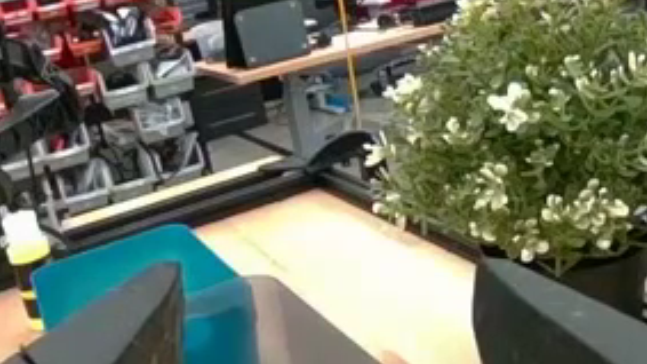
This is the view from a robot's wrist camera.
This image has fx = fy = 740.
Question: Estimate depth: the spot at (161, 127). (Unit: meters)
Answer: The distance from the camera to the spot at (161, 127) is 2.301 m.

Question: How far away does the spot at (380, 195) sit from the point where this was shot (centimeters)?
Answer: Seen from the camera, the spot at (380, 195) lies at a depth of 38.6 cm.

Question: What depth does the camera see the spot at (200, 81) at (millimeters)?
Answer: The spot at (200, 81) sits 2436 mm from the camera.

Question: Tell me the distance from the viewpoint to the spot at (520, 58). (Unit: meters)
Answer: Along the camera's viewing axis, the spot at (520, 58) is 0.353 m out.

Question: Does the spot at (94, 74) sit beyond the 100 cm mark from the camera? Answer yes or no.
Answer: yes

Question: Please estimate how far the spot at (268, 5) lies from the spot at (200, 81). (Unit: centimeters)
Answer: The distance separating the spot at (268, 5) and the spot at (200, 81) is roughly 33.8 cm.

